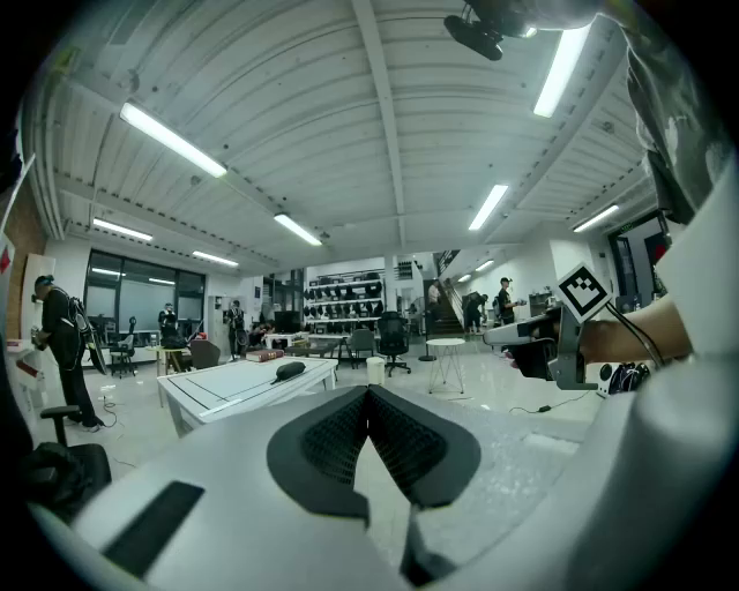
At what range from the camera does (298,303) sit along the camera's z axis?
510.8 cm

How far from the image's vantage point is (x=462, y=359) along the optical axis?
3.318 meters

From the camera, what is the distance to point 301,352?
2.254 m

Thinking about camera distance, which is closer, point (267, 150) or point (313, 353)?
point (267, 150)

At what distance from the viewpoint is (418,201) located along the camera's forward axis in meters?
2.700

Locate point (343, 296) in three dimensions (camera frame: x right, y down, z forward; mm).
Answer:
(-609, -13, 4086)

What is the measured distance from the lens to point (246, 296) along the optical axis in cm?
466.8

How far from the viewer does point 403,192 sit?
2.455 meters

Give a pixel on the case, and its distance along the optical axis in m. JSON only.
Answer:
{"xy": [289, 371], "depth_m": 0.715}

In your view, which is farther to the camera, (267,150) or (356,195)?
(356,195)

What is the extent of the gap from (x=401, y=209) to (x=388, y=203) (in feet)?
1.005

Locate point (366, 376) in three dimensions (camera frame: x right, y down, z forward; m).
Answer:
(-0.047, 1.430, 2.939)

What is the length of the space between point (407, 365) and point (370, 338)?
0.935 metres

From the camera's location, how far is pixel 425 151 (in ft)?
5.509

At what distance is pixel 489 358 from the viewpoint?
309.5cm

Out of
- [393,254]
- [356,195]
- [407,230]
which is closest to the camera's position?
[356,195]

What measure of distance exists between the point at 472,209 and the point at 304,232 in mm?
3124

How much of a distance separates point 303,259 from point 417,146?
411.0cm
